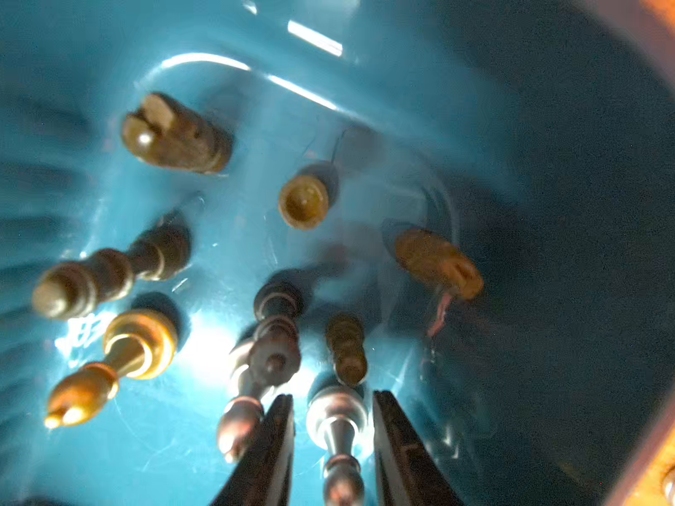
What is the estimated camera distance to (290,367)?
2.90 inches

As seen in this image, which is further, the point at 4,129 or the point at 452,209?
the point at 452,209

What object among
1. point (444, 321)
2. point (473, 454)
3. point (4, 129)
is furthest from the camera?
point (444, 321)

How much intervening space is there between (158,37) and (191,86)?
15 mm

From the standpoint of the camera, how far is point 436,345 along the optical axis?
4.55 inches

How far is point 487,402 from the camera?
0.300 feet

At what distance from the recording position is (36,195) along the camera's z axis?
84 millimetres

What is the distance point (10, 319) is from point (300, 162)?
4.26 inches

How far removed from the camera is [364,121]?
0.331 ft

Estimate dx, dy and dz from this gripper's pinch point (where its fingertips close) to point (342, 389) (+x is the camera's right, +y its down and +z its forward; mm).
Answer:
(3, 2, 17)

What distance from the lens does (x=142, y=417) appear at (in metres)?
0.120

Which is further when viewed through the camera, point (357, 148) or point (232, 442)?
point (357, 148)

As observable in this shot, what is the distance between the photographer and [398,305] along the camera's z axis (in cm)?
11.7

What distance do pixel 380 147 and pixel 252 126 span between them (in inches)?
1.82

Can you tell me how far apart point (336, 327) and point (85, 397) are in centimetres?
7.7

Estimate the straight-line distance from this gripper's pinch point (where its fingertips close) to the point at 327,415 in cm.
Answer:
1.6

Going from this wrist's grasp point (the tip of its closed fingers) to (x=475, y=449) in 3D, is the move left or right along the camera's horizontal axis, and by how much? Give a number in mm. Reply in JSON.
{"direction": "right", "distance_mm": 44}

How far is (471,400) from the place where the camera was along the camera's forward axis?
0.318 ft

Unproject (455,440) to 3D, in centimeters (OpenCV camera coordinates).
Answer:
(4.0, 5.9, 9.8)

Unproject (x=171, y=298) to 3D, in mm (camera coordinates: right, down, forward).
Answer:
(-65, 16, 110)

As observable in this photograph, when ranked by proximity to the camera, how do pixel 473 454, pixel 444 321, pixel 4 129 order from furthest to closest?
pixel 444 321 > pixel 473 454 > pixel 4 129

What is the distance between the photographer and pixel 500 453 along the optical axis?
8.4 centimetres

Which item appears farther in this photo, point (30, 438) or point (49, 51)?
point (30, 438)

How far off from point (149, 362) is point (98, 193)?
0.059 metres

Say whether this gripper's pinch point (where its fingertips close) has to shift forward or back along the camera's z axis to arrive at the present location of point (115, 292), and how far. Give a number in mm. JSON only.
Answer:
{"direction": "back", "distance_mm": 22}

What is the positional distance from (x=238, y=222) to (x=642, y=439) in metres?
0.119

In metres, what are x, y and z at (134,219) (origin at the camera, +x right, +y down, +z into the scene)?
(-0.075, -0.012, 0.103)
